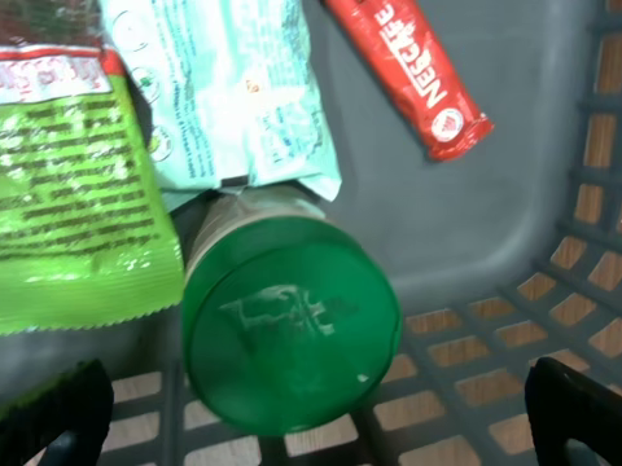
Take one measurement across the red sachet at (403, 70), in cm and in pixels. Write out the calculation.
Actual size: about 2.9 cm
Opposite edges: (383, 85), (441, 45)
Apparent size = sqrt((441 - 383)^2 + (85 - 45)^2) = 70 px
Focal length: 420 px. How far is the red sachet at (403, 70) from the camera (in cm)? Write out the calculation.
Depth = focal length * actual size / apparent size = 420 * 2.9 / 70 = 17.4 cm
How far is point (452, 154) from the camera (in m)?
0.200
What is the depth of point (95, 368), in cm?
9.0
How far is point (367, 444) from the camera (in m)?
0.150
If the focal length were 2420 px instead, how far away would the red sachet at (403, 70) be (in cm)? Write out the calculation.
Depth = focal length * actual size / apparent size = 2420 * 2.9 / 70 = 100.3 cm
